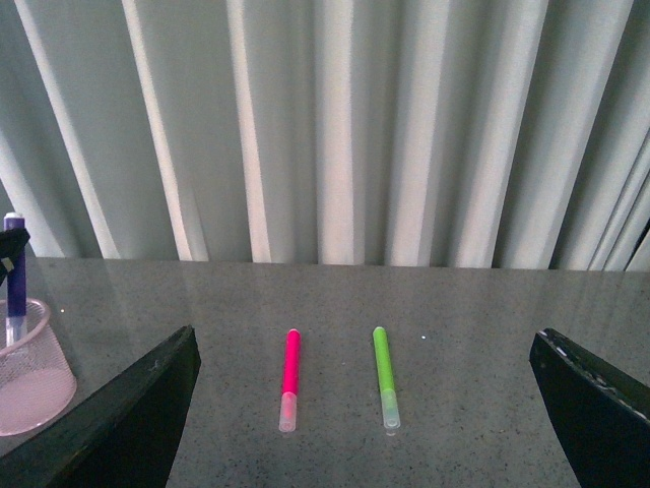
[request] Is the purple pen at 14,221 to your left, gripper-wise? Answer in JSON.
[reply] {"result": true}
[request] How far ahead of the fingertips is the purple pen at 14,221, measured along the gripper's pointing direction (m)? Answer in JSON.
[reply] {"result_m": 0.244}
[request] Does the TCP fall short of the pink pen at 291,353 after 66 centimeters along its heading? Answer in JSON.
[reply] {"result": false}
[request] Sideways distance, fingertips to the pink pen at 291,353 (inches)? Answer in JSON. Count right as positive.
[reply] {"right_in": -1.9}
